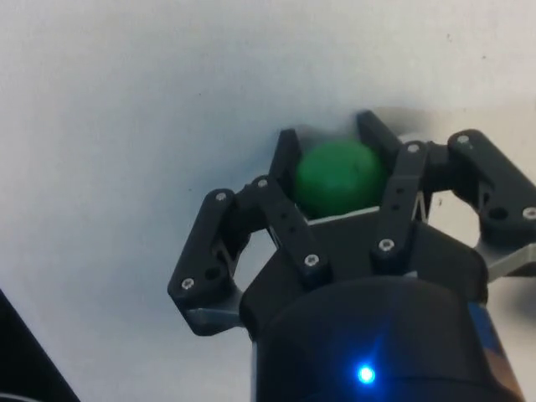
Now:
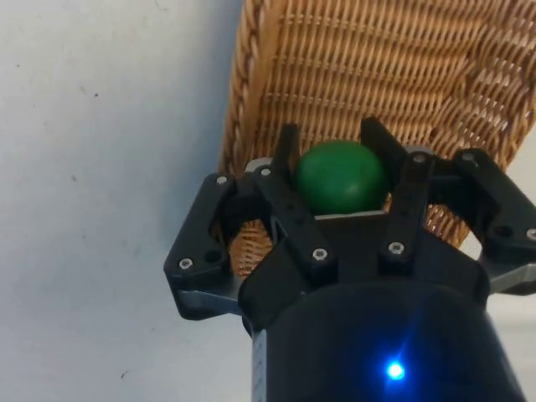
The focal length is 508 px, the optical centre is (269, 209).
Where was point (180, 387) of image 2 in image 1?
out of view
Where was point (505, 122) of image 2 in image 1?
out of view
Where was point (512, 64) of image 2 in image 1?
out of view
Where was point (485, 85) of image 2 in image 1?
out of view
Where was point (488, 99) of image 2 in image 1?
out of view
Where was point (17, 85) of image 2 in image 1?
[464, 81]
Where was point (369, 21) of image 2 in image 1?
out of view
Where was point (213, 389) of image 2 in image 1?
out of view
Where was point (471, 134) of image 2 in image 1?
out of view
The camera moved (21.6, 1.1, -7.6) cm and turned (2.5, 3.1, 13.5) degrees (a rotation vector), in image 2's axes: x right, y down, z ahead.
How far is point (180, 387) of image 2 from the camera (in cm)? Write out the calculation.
Same point in image 1: out of view, so can't triangulate
Depth: about 55.6 cm
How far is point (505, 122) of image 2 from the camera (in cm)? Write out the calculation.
Same point in image 1: out of view, so can't triangulate
Depth: about 32.4 cm
